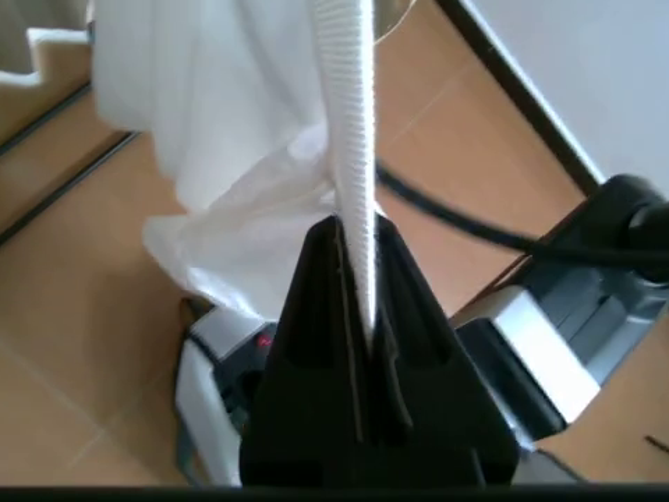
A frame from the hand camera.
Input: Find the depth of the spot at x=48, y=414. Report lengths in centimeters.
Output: Roughly 107.0 cm
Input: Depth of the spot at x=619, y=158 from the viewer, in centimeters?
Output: Roughly 153.0 cm
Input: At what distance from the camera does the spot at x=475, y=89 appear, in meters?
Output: Roughly 1.588 m
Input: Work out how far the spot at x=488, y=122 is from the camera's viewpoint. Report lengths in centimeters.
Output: Roughly 159.2 cm
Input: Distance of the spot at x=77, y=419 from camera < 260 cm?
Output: Yes
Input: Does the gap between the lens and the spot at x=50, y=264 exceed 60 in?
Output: No
